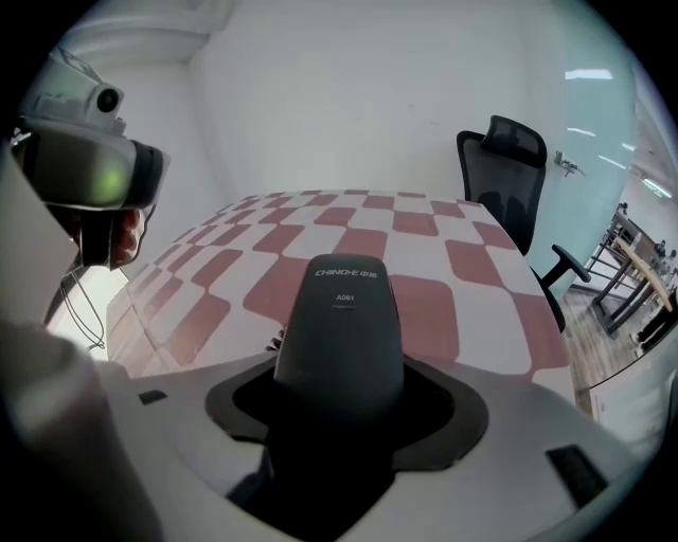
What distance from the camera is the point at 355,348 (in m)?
0.070

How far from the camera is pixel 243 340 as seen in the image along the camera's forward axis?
0.122 meters

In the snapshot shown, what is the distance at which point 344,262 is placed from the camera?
103 mm

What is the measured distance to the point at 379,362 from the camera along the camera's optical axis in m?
0.066

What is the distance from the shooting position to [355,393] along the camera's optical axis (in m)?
0.059

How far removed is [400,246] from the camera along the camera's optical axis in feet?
0.656

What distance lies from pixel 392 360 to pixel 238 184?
1535mm

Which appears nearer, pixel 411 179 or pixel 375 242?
pixel 375 242

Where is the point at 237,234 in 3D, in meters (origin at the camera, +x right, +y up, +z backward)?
(-0.211, 0.075, -0.288)

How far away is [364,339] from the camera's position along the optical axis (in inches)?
2.84

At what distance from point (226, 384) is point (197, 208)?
5.187 ft

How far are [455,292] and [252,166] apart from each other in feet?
4.477

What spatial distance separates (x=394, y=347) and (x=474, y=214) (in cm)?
34.7

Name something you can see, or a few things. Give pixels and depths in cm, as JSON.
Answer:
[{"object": "worktop", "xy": [424, 228], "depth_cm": 23.1}, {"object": "handset", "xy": [339, 312], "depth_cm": 8.2}]

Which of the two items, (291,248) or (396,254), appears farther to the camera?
(291,248)

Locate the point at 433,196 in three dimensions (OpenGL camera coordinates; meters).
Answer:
(0.228, 0.186, -0.343)

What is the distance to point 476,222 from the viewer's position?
0.776 ft

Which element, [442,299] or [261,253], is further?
[261,253]
